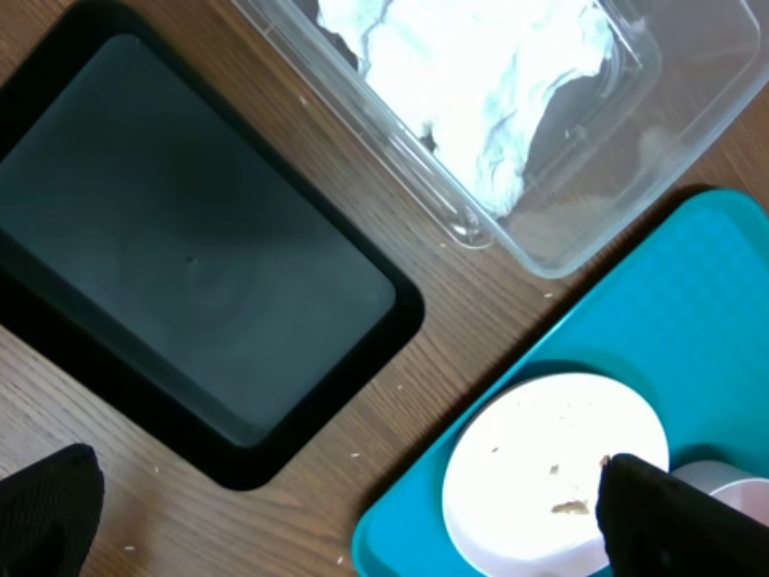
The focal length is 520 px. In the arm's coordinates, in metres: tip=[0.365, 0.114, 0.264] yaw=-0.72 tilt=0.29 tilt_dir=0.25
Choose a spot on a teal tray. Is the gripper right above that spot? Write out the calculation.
Teal tray: at (708, 326)
Going straight down, the gripper lands at: (288, 254)
Gap right in the picture ≈ 0.333 m
Gap up in the picture ≈ -0.063 m
Picture right, in the arm's axes = (cos(yaw), sin(yaw)) = (cos(-0.72), sin(-0.72)) = (0.752, -0.659)
Picture up, in the arm's axes = (-sin(yaw), cos(yaw)) = (0.659, 0.752)
Move = gap right × picture right + gap up × picture up = 0.333 × (0.752, -0.659) + (-0.063) × (0.659, 0.752) = (0.209, -0.267) m
Goal = tip + move = (0.365, 0.114) + (0.209, -0.267) = (0.574, -0.153) m
Distance to move = √(0.209² + (-0.267)²) = 0.339 m
Lined up (within 0.02 m)? 0.339 ≥ 0.02, so no
